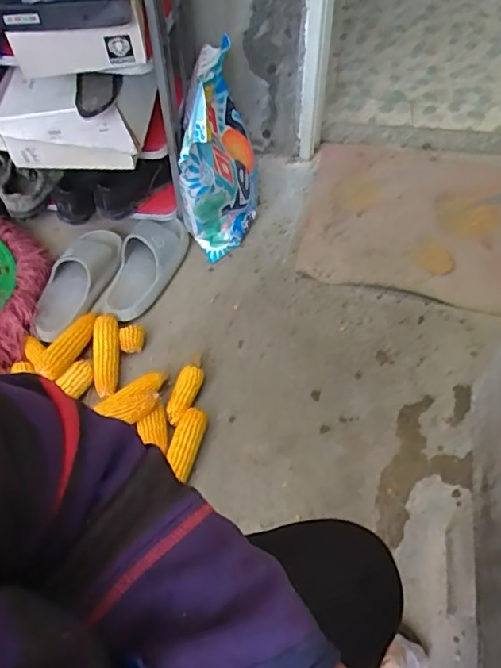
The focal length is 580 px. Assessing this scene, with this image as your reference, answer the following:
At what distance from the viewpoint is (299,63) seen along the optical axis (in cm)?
121.4

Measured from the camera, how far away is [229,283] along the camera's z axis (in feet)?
4.068

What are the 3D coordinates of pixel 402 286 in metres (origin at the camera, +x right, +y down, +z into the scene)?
(0.322, -0.102, 1.235)

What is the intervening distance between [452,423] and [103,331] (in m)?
0.692

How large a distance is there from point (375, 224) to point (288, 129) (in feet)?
0.998

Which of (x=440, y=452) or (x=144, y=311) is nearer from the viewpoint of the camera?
(x=440, y=452)

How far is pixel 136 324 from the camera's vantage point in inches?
46.10

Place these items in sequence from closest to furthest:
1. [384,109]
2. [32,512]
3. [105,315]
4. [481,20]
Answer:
[32,512] → [105,315] → [384,109] → [481,20]

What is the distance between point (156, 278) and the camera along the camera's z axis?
4.064 ft

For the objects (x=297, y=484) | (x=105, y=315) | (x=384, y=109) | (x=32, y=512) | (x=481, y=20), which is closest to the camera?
(x=32, y=512)

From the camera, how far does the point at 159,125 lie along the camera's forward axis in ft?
3.735

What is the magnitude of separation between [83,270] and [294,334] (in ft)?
1.500

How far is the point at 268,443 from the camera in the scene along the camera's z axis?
1.085m

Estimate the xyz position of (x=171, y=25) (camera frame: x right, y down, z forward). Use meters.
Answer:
(-0.143, -0.561, 1.056)

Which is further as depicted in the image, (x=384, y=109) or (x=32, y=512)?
(x=384, y=109)

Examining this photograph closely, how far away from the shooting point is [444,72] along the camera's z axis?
1519 mm

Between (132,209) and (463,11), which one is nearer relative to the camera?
(132,209)

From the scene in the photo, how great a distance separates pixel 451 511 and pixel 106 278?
81.3cm

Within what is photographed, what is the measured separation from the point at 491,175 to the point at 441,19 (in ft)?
1.811

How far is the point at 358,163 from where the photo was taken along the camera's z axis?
4.573ft

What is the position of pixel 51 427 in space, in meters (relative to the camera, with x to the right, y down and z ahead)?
(-0.104, 0.049, 0.307)

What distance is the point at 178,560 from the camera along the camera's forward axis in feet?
1.004

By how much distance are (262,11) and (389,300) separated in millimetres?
614
